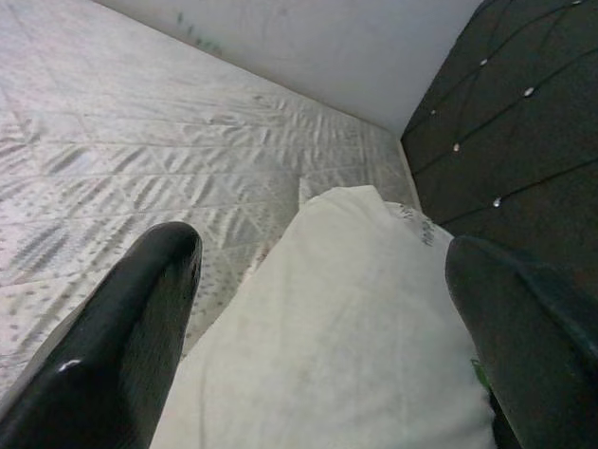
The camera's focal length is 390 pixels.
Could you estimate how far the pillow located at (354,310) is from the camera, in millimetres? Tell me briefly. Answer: The distance from the camera to the pillow located at (354,310) is 388 mm.
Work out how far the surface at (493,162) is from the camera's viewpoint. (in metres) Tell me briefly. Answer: The depth of the surface at (493,162) is 0.748 m.
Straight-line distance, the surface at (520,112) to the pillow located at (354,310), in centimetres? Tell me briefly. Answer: The surface at (520,112) and the pillow located at (354,310) sit about 57.4 cm from each other.
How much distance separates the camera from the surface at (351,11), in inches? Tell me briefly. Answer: Seen from the camera, the surface at (351,11) lies at a depth of 45.6 in.
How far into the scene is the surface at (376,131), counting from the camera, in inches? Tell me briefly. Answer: The range from the camera to the surface at (376,131) is 49.8 in.
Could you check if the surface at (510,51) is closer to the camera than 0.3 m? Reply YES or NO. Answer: NO
